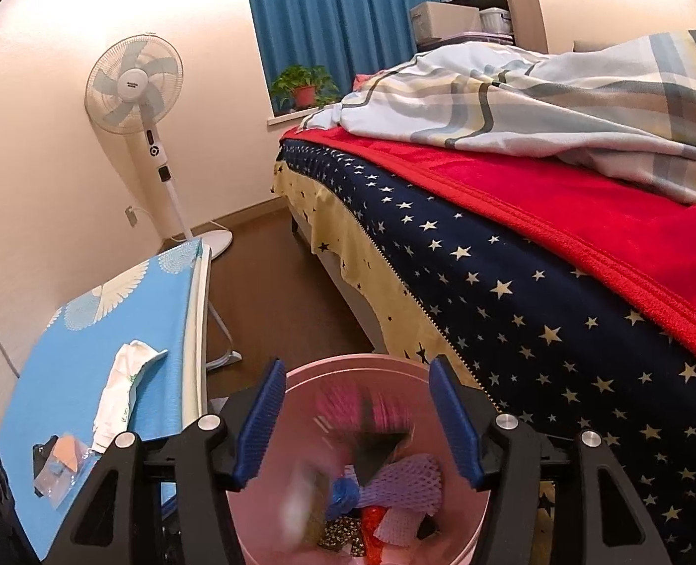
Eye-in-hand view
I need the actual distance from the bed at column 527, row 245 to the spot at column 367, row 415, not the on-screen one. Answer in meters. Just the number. 0.264
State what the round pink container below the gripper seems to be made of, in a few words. Pink plastic
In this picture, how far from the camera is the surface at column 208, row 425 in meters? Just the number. 0.072
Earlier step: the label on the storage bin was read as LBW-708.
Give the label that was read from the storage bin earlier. LBW-708
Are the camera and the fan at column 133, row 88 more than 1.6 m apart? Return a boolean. False
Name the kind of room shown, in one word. Bedroom
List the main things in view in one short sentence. There is a bed with a plaid cover, a standing fan, a potted plant, a blue curtain, a blue-covered table and a pink container with assorted items in it.
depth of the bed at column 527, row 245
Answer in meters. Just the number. 0.155
